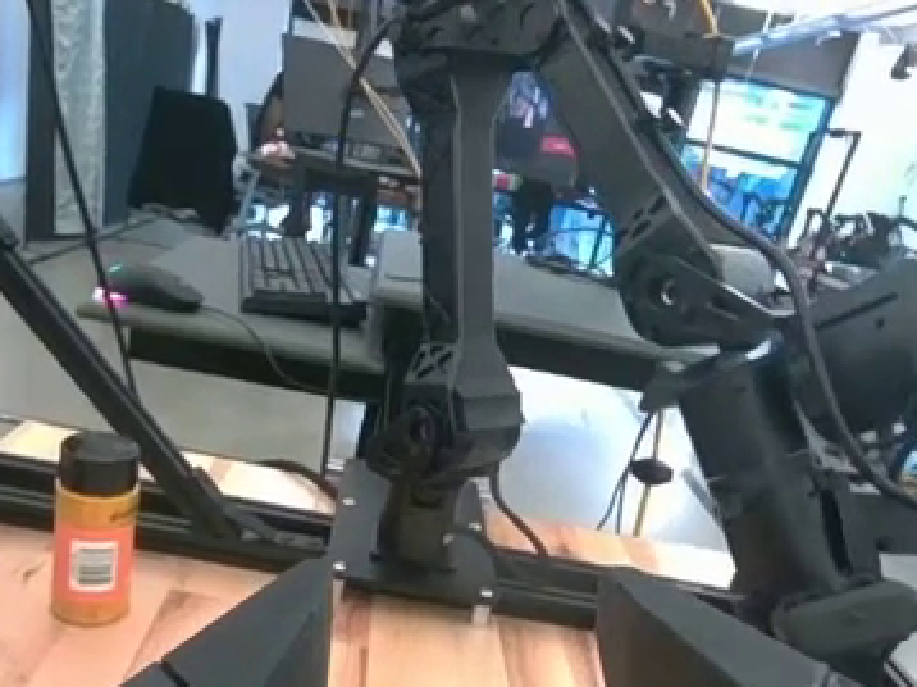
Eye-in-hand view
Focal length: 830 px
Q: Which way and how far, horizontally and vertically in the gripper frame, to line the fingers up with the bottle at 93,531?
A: 19.3 centimetres left, then 15.8 centimetres down
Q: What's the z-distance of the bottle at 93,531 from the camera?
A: 48.4 centimetres
